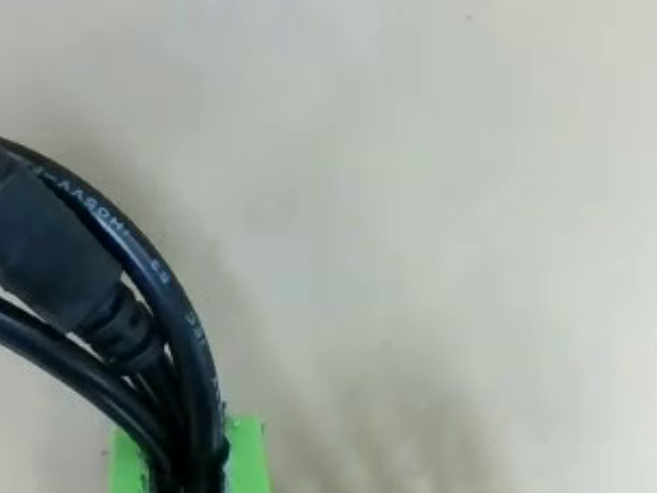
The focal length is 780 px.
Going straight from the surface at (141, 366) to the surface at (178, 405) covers 1.0 cm.
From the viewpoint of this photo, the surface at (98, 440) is 21.2 cm away.
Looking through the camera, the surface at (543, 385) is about 23.3 cm away.
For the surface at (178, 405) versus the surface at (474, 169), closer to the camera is the surface at (178, 405).
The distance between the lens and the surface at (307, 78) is 18.3 cm.
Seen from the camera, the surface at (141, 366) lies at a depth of 13.1 cm.
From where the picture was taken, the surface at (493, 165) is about 20.1 cm away.
